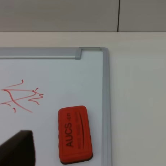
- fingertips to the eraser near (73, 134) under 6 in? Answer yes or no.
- no
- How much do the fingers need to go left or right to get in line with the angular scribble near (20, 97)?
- 17.5 cm to the left
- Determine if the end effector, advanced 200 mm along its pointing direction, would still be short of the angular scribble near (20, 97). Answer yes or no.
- yes
